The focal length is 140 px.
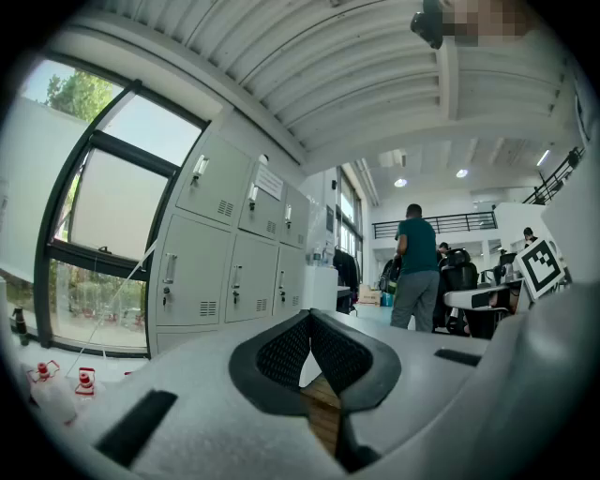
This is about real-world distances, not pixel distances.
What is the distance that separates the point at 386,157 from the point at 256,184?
5.35 m

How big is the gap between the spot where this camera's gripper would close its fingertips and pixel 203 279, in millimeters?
590

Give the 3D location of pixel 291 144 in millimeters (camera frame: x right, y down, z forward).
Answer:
(-151, -1230, 1624)

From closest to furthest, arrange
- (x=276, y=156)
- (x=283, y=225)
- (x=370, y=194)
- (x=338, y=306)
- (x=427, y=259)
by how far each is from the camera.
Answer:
(x=283, y=225) → (x=427, y=259) → (x=276, y=156) → (x=338, y=306) → (x=370, y=194)

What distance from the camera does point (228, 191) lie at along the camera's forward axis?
2.049ft

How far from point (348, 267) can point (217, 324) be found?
242.0 cm

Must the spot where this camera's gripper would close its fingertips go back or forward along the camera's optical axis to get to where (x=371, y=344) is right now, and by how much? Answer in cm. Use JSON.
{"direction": "back", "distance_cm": 5.2}

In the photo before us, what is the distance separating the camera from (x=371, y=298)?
3.77 metres

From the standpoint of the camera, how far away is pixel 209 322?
19.51 inches

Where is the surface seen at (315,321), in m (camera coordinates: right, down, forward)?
(0.009, 0.059, 0.095)

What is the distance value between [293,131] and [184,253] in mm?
1913

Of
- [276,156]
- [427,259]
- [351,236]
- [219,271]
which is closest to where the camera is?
[219,271]

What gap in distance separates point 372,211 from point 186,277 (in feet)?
23.12

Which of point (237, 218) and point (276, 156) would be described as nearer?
point (237, 218)

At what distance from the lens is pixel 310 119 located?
1.41 meters

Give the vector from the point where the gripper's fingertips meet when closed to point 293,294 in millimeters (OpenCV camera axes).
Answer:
(-70, 329, 837)

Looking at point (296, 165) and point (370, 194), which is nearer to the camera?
point (296, 165)

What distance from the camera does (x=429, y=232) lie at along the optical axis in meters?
1.09

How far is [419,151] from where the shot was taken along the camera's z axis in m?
3.41

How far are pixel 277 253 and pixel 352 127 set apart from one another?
1740 millimetres

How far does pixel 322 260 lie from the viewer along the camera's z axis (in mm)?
1286

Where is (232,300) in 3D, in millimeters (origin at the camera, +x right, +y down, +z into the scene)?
(-333, 285, 598)

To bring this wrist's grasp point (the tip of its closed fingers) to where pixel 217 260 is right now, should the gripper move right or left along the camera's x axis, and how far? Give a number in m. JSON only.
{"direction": "left", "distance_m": 0.382}

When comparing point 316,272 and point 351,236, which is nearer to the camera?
point 316,272

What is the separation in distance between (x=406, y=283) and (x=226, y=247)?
54.80 inches

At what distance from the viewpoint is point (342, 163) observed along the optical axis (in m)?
1.73

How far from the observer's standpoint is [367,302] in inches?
149.75
